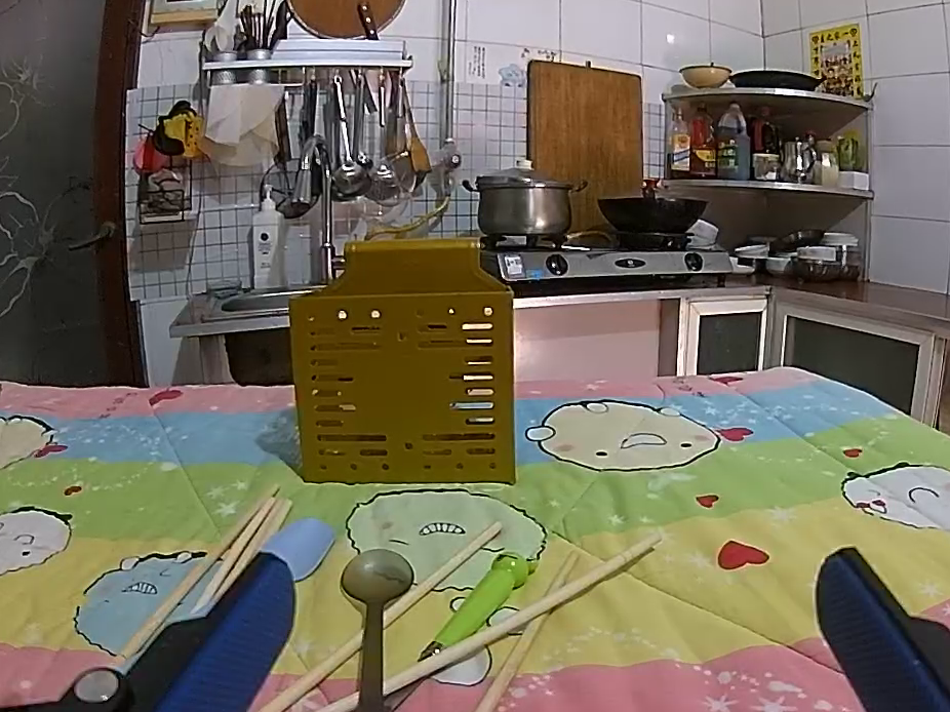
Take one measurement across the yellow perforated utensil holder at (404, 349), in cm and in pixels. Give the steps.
Real size ≈ 15.0 cm
Edge pixels: (293, 362), (511, 360)
Size in the image = √((511 - 293)² + (362 - 360)²) = 218 px
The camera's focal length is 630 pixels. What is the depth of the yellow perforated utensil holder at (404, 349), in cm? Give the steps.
Distance = focal length × real size / size in the image = 630 × 15.0 / 218 = 43.3 cm
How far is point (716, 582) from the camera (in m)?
0.293
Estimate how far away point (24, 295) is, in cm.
132.5
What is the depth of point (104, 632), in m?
0.224
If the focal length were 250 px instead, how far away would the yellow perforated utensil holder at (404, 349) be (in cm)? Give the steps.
Distance = focal length × real size / size in the image = 250 × 15.0 / 218 = 17.2 cm
